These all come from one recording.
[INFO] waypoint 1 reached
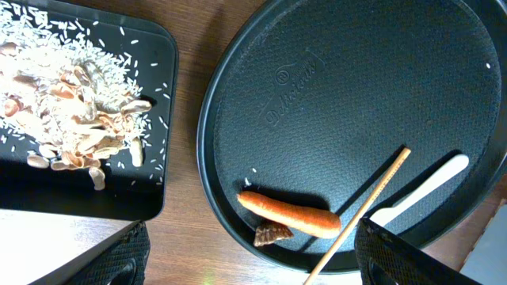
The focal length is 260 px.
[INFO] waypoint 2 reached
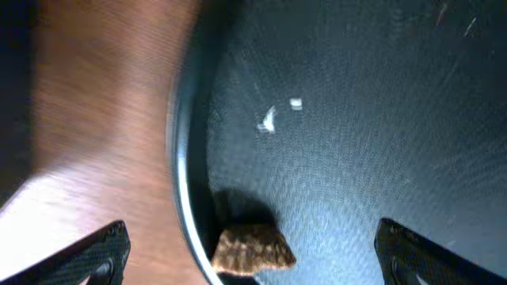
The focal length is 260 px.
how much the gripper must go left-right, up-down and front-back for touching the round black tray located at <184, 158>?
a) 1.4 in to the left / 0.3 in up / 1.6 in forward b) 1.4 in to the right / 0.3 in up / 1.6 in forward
a
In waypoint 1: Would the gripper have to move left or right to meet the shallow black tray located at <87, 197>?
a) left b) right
a
